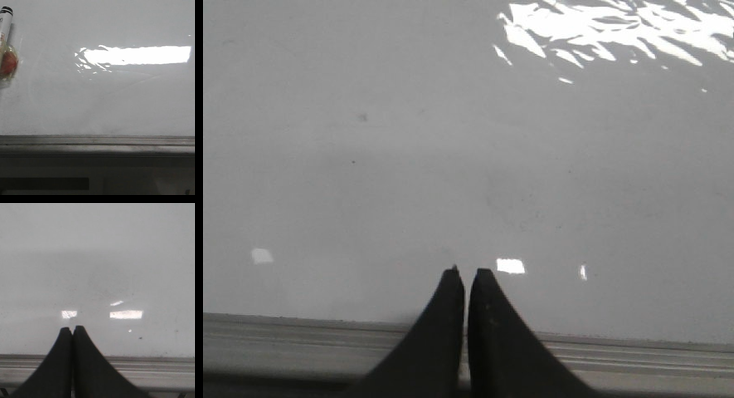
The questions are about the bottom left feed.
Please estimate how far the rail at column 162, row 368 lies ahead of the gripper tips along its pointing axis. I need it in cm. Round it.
2 cm
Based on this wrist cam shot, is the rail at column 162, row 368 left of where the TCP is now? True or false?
False
